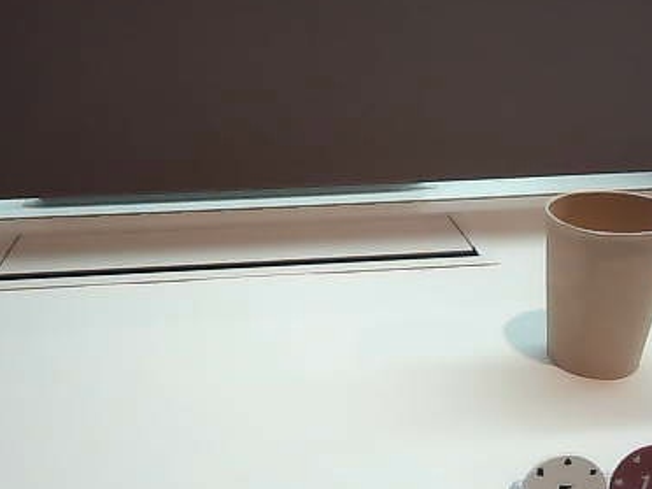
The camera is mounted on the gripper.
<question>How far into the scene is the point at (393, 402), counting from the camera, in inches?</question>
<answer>17.1 inches.</answer>
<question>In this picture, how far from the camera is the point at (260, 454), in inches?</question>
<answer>15.4 inches.</answer>
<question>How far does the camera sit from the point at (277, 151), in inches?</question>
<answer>27.8 inches.</answer>
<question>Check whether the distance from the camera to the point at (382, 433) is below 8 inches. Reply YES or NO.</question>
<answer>NO.</answer>
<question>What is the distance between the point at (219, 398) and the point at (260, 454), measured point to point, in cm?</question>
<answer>5.7 centimeters.</answer>
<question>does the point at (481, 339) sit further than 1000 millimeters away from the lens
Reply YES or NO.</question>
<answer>NO.</answer>
